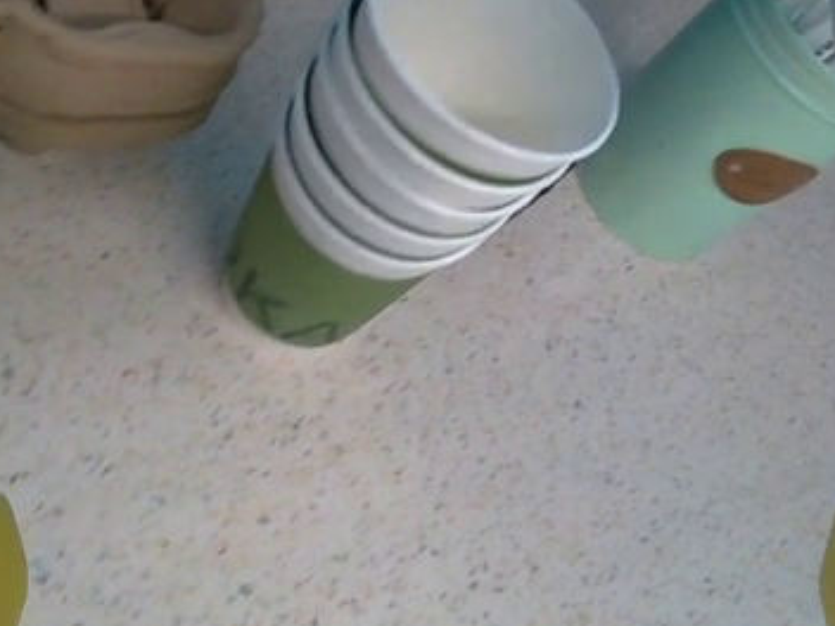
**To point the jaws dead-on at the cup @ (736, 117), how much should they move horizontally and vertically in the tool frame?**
Right: 6.1 in, down: 3.7 in.

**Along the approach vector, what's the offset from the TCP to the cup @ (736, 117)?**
14.2 in.

